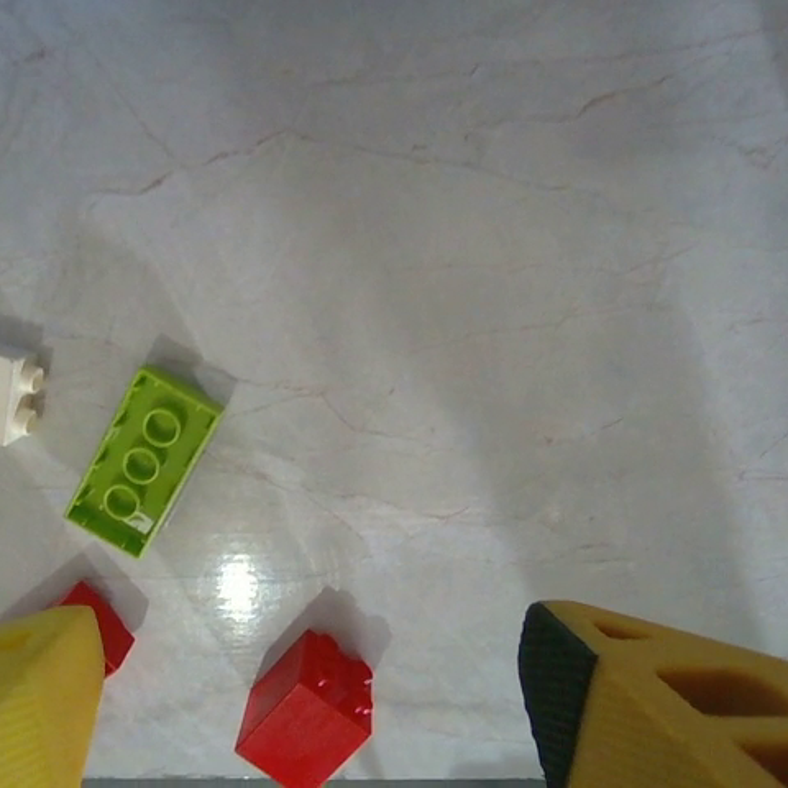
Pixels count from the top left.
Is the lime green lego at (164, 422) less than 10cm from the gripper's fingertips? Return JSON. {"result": false}
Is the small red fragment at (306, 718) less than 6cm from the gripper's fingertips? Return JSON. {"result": false}
